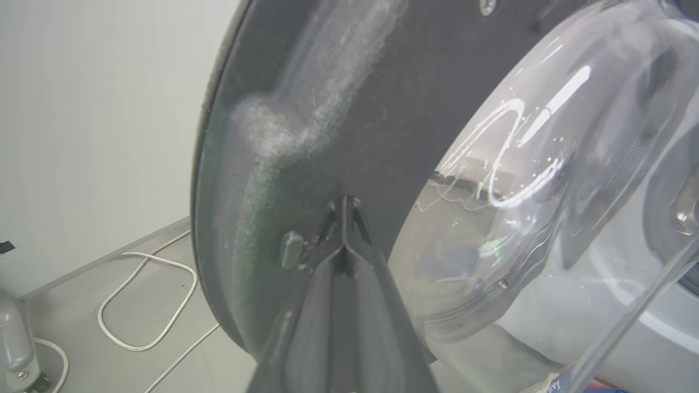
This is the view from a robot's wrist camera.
is the spot at pixel <176, 257> closer than 400 millimeters to the camera
Write 1 for yes and 0 for no.
Answer:
0
is the spot at pixel <178, 291> closer than 400 millimeters to the camera
Write 1 for yes and 0 for no.
Answer:
0
is the spot at pixel <63, 367> closer than 1000 millimeters to the camera
Write 1 for yes and 0 for no.
Answer:
1
